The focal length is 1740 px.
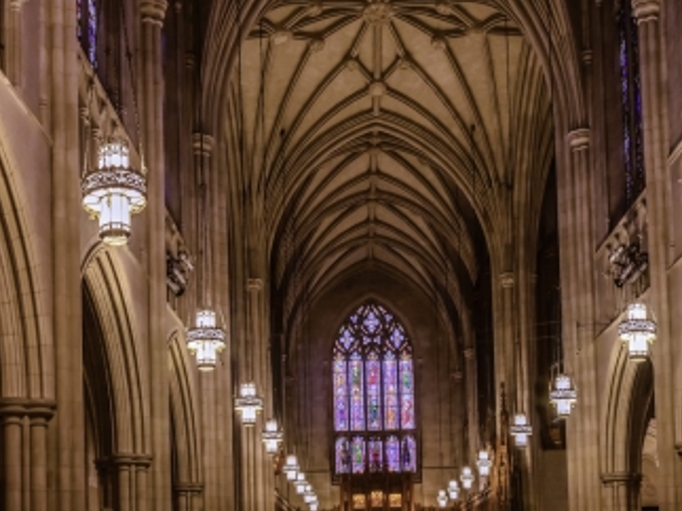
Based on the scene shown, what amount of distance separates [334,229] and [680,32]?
38.3 meters

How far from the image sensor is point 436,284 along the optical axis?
7387cm

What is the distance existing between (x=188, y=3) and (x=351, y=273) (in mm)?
36562

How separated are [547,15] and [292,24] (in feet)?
35.2

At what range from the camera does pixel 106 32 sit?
30.2 meters

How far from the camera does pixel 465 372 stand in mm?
72381

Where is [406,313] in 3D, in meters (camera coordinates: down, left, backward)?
(2.54, -2.87, -76.73)

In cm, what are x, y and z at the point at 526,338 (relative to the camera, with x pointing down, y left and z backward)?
(263, -583, -5476)

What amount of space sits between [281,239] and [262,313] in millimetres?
6733

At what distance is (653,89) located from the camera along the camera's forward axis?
33.5 metres

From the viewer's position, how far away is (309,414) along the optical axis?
75.6 metres

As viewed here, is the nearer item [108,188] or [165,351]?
[108,188]

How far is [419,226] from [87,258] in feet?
148

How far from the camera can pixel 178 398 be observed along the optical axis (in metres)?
37.4

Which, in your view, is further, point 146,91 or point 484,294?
point 484,294

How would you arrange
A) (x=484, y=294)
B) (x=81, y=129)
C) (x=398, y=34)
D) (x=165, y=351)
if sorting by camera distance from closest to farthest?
1. (x=81, y=129)
2. (x=165, y=351)
3. (x=398, y=34)
4. (x=484, y=294)

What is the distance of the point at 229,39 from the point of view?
137ft

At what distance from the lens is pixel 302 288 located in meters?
72.3

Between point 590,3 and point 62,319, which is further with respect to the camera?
point 590,3

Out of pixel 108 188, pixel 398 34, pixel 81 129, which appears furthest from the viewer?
pixel 398 34

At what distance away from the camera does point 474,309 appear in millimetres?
67751

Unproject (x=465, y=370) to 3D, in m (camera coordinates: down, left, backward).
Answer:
(4.78, -5.15, -72.38)

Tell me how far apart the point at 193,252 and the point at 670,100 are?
1227cm
